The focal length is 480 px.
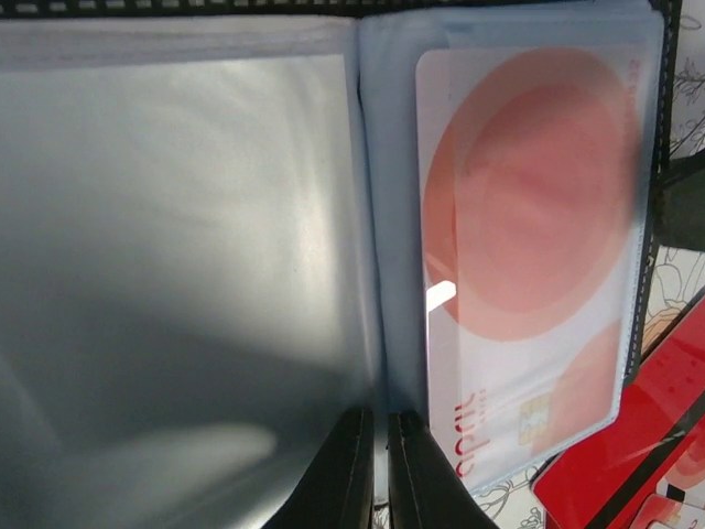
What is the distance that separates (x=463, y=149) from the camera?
7.5 centimetres

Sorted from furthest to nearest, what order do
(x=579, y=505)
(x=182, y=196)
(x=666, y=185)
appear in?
(x=579, y=505)
(x=666, y=185)
(x=182, y=196)

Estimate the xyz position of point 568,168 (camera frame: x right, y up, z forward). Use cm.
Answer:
(4.0, 1.8, 8.7)

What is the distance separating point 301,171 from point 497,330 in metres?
0.047

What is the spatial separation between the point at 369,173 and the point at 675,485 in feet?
0.582

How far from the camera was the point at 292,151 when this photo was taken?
0.074 meters

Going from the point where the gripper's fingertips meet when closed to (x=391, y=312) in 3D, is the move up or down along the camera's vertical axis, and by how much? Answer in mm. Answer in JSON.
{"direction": "up", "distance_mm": 26}

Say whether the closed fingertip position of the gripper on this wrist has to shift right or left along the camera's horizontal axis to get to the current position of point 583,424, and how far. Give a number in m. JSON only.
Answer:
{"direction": "right", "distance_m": 0.050}

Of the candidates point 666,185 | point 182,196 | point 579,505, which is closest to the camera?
point 182,196

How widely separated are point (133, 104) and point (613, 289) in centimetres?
9.9

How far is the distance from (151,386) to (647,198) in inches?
4.11

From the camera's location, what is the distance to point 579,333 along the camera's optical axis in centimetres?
10.2

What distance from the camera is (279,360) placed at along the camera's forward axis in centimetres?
8.3

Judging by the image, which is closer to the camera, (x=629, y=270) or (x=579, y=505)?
(x=629, y=270)

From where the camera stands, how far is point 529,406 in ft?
0.332

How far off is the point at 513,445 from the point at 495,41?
0.268ft

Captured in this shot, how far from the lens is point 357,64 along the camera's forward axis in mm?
74

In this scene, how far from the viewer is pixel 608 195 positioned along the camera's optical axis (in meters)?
0.094

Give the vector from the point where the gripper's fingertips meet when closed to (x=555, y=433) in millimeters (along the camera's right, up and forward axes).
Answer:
(41, -5, 14)

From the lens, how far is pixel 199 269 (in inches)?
2.90

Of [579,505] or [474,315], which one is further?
[579,505]

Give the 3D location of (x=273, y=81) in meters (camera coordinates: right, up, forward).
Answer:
(-0.012, 0.027, 0.071)

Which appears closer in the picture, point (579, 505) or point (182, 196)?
point (182, 196)

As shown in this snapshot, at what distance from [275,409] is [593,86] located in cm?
8.2

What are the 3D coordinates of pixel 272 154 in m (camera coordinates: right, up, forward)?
(-0.012, 0.017, 0.073)

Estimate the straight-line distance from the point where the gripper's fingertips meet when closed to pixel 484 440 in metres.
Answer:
0.022

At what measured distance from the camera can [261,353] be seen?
0.081 metres
